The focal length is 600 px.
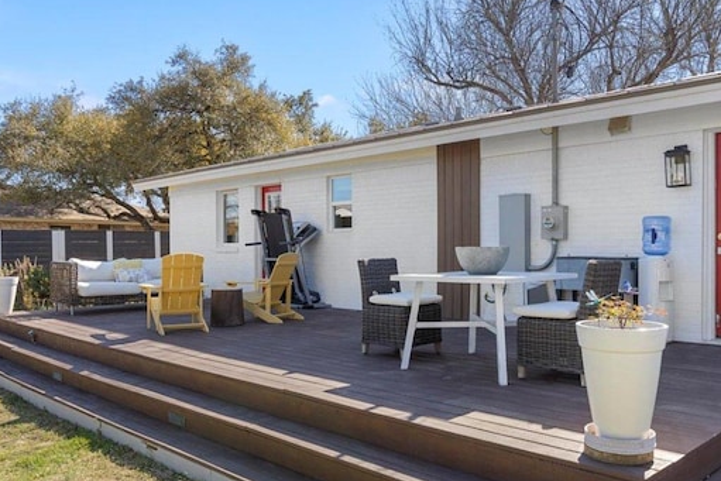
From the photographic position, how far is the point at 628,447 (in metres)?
2.37

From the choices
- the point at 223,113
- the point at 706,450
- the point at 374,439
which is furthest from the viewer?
the point at 223,113

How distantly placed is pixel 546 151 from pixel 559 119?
73 centimetres

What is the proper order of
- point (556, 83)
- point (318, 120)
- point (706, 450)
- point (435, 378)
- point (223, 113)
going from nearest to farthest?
point (706, 450), point (435, 378), point (556, 83), point (223, 113), point (318, 120)

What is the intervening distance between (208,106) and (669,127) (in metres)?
18.6

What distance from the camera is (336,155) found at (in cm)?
811

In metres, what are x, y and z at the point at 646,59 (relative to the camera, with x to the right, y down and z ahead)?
(7.13, -4.50, 14.64)

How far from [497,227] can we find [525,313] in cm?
292

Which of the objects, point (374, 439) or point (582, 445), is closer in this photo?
point (582, 445)

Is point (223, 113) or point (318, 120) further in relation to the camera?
point (318, 120)

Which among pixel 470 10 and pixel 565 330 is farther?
pixel 470 10

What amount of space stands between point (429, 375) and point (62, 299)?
6445 mm

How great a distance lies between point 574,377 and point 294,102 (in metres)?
23.3

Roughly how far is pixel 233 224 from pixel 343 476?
8139 millimetres

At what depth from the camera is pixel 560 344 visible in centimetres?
381

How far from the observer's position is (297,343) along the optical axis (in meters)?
5.71

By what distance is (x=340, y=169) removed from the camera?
28.4ft

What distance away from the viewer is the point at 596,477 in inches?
92.1

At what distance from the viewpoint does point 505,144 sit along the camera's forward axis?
21.8 feet

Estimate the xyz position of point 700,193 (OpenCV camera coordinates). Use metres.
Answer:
(2.96, -0.41, 5.09)

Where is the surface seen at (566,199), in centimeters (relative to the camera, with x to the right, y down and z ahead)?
(212, -42, 609)

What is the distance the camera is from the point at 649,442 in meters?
2.37

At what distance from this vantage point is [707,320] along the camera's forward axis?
5110 millimetres
